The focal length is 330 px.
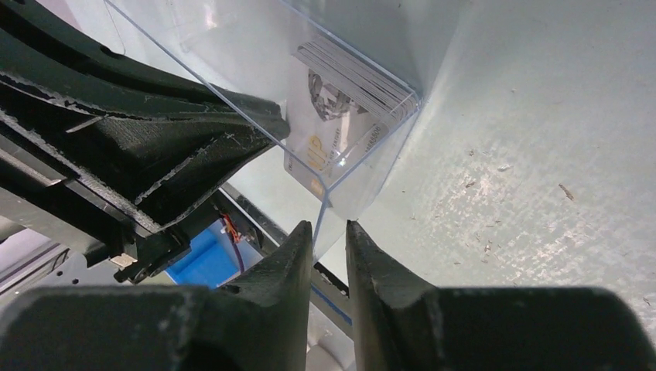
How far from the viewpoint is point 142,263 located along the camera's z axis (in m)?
0.383

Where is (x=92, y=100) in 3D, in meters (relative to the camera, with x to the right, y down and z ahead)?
(-0.081, -0.030, 0.112)

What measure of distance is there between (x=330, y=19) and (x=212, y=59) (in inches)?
5.09

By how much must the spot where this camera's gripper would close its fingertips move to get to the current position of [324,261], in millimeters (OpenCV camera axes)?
(-6, 60, 194)

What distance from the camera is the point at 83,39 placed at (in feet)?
0.430

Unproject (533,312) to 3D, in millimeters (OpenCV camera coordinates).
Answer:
(20, 13, 33)

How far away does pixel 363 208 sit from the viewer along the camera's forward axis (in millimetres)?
218

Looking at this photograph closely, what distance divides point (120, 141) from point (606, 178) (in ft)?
0.588

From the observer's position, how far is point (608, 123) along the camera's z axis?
0.323ft

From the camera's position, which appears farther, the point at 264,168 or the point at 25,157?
the point at 264,168

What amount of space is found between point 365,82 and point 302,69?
28 millimetres

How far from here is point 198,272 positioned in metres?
0.671

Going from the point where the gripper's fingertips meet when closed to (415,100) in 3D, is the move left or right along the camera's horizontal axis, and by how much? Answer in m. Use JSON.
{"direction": "right", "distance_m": 0.035}

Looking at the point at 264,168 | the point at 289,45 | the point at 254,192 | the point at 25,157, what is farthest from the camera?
the point at 254,192

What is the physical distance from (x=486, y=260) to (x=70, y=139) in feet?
0.627

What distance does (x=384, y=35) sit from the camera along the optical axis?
0.132 m

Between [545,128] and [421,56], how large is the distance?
51 mm

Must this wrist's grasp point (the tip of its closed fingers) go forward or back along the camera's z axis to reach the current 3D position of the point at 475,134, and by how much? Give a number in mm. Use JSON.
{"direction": "back", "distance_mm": 18}

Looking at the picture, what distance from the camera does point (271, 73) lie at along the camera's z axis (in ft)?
0.660

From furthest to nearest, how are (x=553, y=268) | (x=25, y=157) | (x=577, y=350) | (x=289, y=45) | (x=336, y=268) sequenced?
(x=336, y=268) → (x=289, y=45) → (x=553, y=268) → (x=25, y=157) → (x=577, y=350)

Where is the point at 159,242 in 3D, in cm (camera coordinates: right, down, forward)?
(-20.6, 6.7, 39.9)

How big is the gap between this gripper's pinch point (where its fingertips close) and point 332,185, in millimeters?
24

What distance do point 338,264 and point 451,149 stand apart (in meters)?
0.204

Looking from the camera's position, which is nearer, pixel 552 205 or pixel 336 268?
pixel 552 205

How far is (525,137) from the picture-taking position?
11.9cm

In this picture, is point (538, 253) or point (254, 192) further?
point (254, 192)

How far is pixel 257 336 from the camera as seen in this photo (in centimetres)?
4.7
